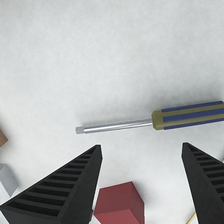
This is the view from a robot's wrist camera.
Is the block at [119, 205] left or right of the gripper, and by how much (centimeters)? Tell me briefly.
From here, 2.3 centimetres to the left.
What's the depth of the block at [119, 205] in this frame (centimeters)? Tell me briefly.
18.5 centimetres, roughly.
